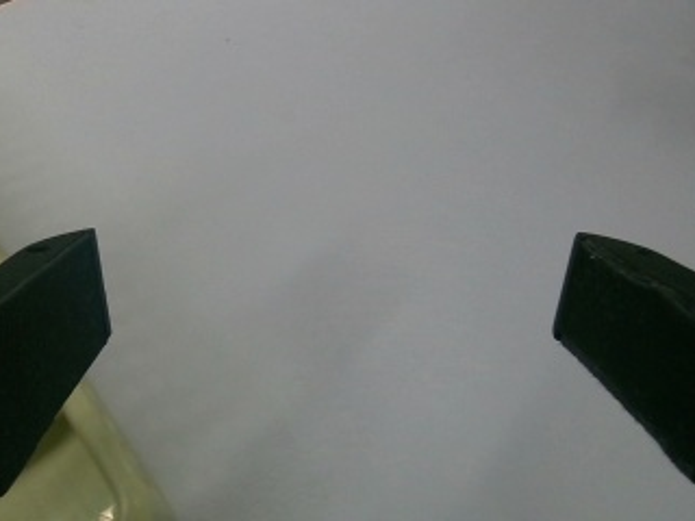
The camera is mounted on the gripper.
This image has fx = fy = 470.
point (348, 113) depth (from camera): 286 millimeters.
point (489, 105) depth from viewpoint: 302 millimeters.
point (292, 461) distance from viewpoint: 184 millimeters.
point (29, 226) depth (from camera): 218 millimeters.
